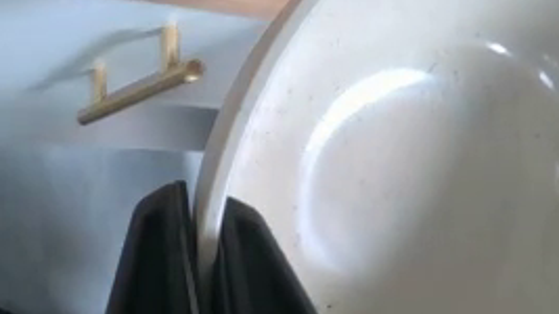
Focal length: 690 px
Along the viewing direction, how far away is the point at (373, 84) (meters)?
0.179 m
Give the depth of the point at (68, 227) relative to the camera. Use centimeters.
97.9 cm
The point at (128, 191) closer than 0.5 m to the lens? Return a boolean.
false
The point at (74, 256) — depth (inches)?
38.7 in
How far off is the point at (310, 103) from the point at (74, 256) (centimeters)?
88.7 cm
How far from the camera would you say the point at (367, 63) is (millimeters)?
174 mm
